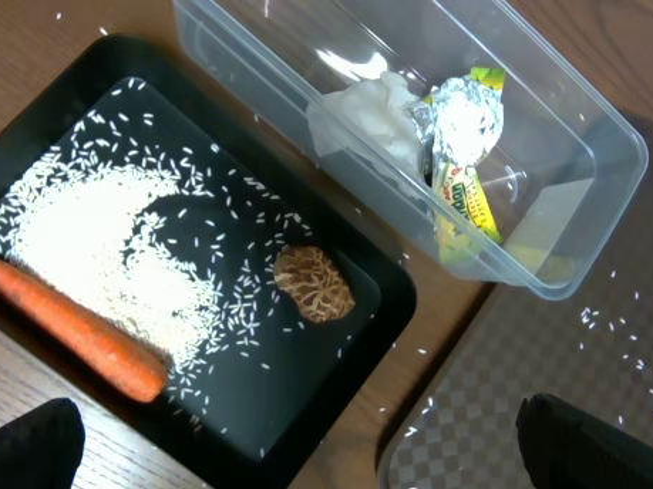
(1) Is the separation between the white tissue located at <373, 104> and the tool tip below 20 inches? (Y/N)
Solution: Y
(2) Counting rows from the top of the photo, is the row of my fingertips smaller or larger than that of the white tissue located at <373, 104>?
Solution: larger
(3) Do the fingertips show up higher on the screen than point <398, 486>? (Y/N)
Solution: Y
